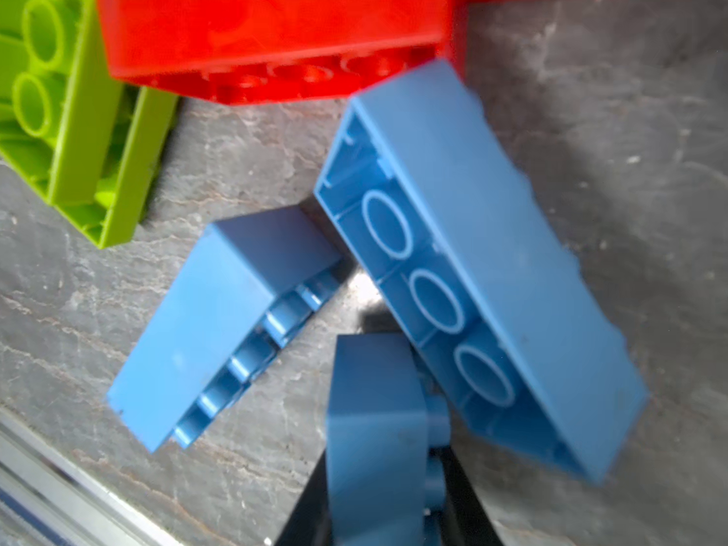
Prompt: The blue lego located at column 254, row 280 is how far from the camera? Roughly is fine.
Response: 6 cm.

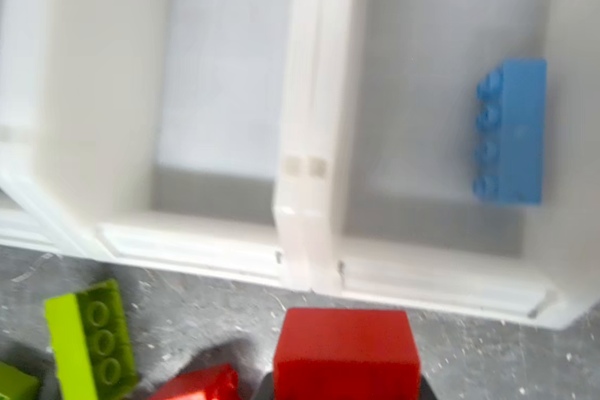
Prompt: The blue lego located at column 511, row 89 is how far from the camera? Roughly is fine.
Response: 17 cm.

